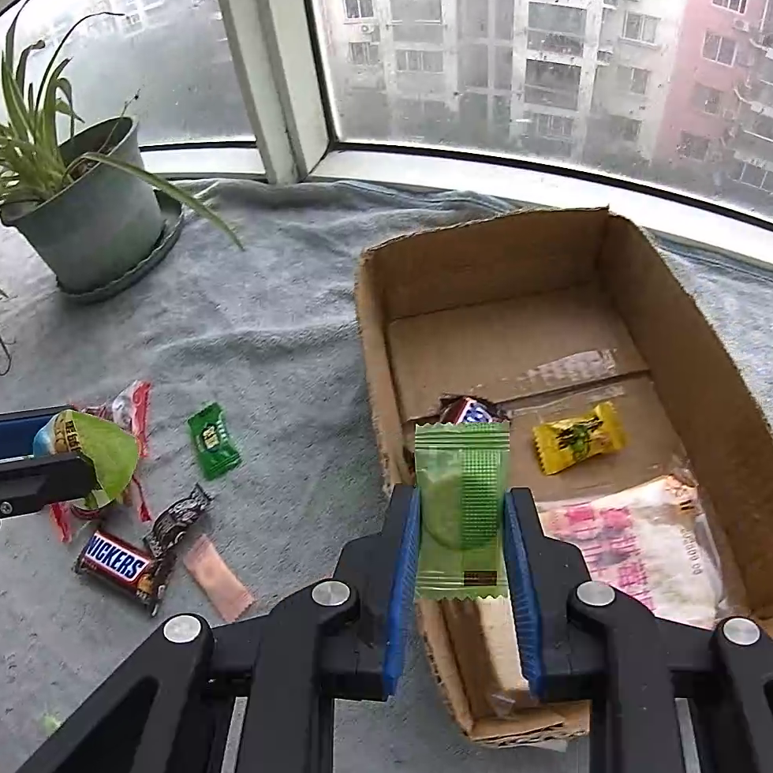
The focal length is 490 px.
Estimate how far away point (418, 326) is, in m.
0.307
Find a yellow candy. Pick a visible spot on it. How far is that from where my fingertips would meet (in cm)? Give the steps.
Where the fingertips would meet: at (460, 512), depth: about 12.9 cm
Yellow candy: at (577, 436), depth: about 25.3 cm
Ahead = object depth - fingertip depth = 25.3 - 12.9 = 12.4 cm
Right of the fingertips: about 6.4 cm
Down from the fingertips: about -0.6 cm
Distance = sqrt(ahead^2 + right^2 + down^2) = sqrt(12.4^2 + 6.4^2 + (-0.6)^2) = 14.0 cm
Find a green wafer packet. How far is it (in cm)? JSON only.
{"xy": [461, 511], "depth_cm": 11.7}
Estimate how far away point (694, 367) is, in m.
0.243
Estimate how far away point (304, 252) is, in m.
0.360
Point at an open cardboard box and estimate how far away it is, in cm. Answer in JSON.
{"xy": [722, 385], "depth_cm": 22.3}
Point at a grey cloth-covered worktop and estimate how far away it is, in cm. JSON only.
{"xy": [264, 353], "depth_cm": 30.1}
